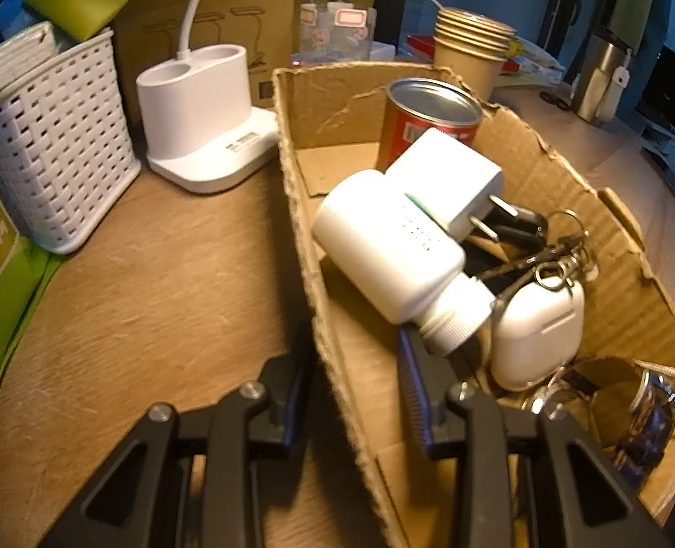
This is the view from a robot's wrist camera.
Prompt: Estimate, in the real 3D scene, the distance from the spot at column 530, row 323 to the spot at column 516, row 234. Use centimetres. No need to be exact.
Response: 4 cm

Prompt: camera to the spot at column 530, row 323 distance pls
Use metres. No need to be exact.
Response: I'd say 0.10 m.

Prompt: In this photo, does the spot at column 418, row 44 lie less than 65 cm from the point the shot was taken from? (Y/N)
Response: Y.

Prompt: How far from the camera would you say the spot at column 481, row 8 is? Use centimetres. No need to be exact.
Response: The camera is 133 cm from the spot at column 481, row 8.

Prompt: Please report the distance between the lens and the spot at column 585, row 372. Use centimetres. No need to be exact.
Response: About 11 cm from the camera.

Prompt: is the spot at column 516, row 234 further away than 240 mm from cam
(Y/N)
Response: N.

